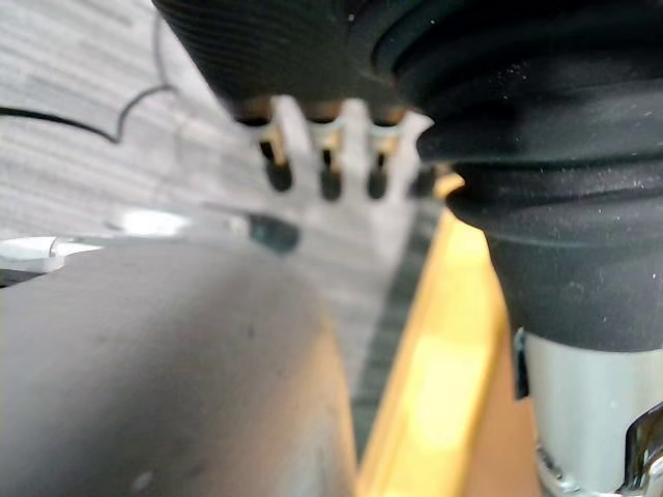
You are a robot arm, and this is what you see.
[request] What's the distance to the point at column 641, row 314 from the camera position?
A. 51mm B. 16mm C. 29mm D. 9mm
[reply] A
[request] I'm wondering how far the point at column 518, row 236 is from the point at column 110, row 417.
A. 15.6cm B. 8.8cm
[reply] B
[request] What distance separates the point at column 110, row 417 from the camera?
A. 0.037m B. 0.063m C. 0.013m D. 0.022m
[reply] B
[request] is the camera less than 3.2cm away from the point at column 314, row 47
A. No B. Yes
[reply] A
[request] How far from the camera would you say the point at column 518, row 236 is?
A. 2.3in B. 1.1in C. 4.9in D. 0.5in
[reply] A
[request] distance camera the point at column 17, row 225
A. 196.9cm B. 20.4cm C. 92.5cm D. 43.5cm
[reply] D
